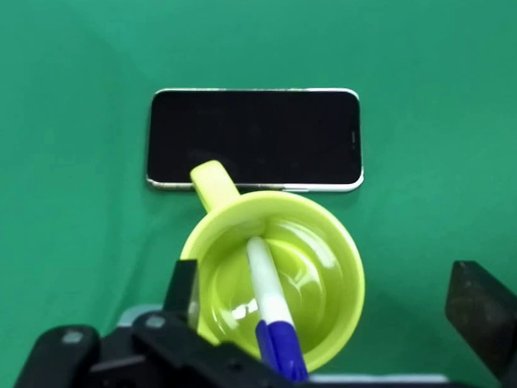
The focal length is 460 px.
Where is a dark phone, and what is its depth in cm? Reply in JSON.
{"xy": [255, 137], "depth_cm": 32.1}
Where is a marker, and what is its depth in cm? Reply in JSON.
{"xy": [268, 289], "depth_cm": 23.1}
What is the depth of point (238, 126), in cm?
32.4
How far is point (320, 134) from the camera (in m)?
0.320
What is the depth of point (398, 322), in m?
0.293
